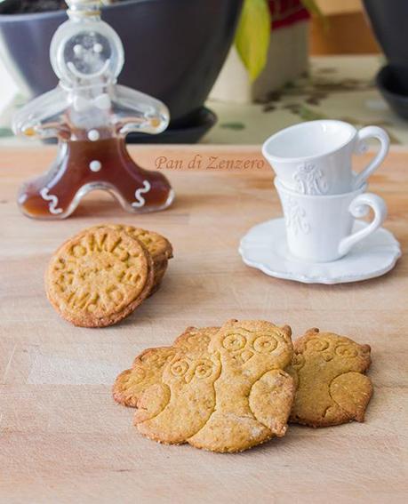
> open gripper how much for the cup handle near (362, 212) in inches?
approximately 1 inch
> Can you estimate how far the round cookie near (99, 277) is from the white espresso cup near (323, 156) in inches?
approximately 7 inches
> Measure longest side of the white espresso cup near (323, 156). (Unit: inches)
approximately 3 inches
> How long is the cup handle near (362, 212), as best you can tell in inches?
approximately 2 inches
